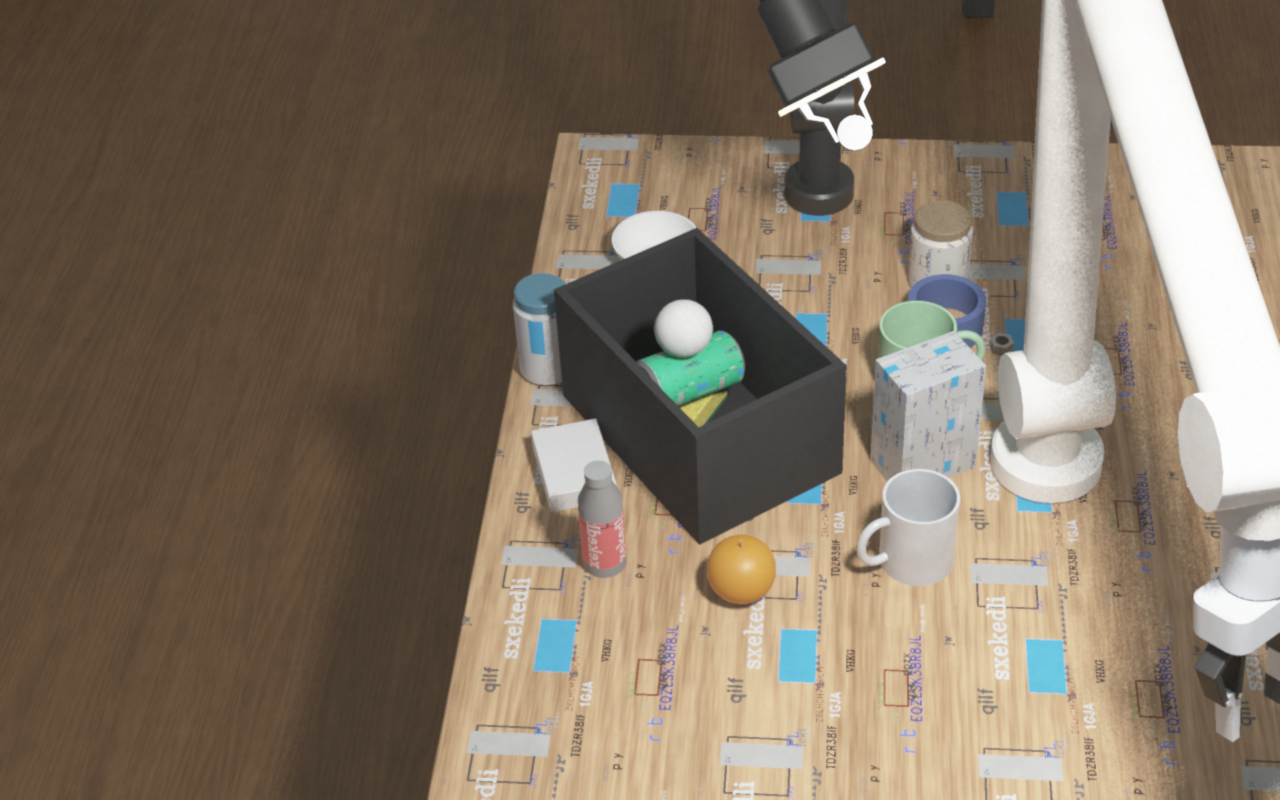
camera depth of the box at (x=927, y=408) (centimeters): 225
which farther the spot at pixel (x=482, y=438) vs the spot at pixel (x=762, y=49): spot at pixel (x=762, y=49)
true distance the mug at (x=913, y=541) to the ball at (x=683, y=328) (centimeters): 36
Euclidean the box at (x=927, y=408)–the spot at pixel (x=127, y=729) (centimeters): 133
range to the mug at (x=913, y=541) (centimeters): 219
